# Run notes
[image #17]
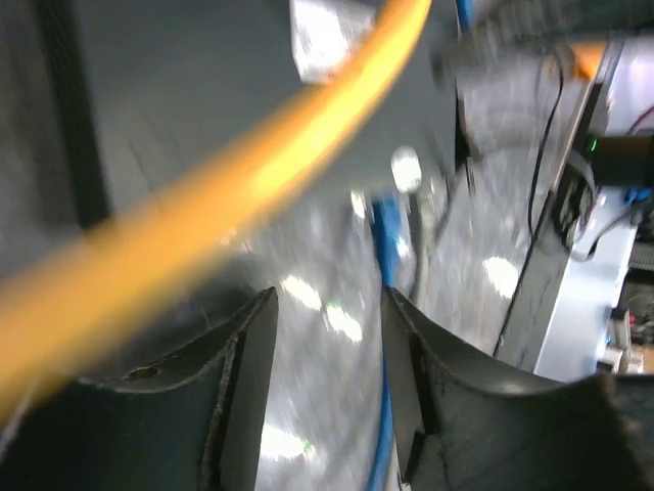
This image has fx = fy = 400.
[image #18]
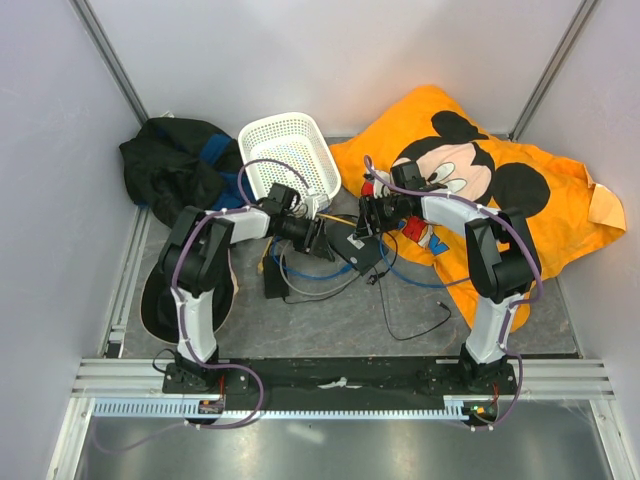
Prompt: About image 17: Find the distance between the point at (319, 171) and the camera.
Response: approximately 5.2 inches

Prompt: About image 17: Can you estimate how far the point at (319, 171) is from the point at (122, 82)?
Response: approximately 2.5 inches

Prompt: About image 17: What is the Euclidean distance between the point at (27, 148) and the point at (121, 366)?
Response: approximately 2.5 inches

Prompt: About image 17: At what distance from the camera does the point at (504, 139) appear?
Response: approximately 11.8 inches

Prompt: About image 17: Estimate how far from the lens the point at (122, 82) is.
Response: approximately 3.3 inches

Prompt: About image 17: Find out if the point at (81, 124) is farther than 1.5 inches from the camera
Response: yes

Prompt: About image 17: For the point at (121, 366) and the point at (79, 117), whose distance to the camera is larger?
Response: the point at (121, 366)

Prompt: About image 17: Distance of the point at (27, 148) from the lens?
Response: approximately 3.8 inches

